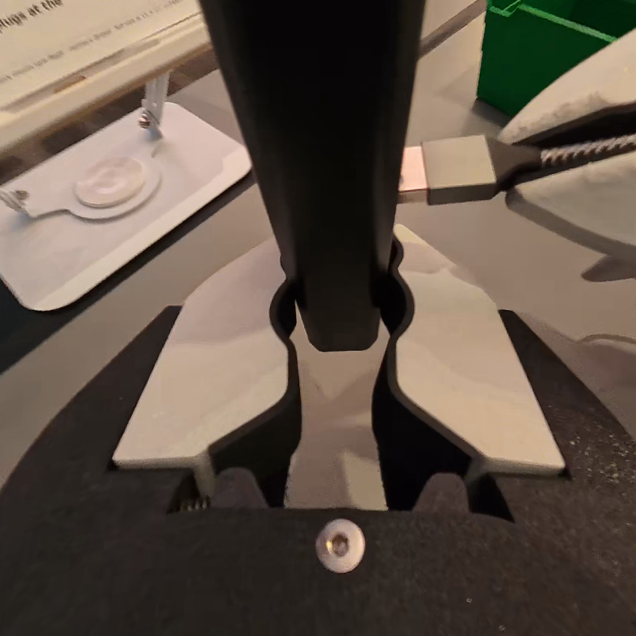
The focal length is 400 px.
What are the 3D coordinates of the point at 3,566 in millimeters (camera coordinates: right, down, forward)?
(-38, 30, 58)

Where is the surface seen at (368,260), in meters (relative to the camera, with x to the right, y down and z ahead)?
(0.011, -0.013, 0.086)

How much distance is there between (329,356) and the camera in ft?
0.94

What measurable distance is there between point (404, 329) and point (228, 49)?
0.06 m

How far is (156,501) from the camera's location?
0.06 meters

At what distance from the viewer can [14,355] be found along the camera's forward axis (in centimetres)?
31.4

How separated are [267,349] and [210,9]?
0.06 m

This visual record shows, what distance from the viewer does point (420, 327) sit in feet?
0.29

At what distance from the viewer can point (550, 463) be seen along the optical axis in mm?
64

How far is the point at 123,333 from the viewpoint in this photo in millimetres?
312

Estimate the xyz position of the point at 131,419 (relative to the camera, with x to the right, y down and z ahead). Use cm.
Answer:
(-3.1, 1.6, 7.3)

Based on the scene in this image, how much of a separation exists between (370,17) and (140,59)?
0.811ft

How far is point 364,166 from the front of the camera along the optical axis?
0.202 ft

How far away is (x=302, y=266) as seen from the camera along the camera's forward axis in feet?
0.29

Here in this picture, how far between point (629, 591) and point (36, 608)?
0.07m

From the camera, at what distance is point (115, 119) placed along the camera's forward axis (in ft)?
1.86
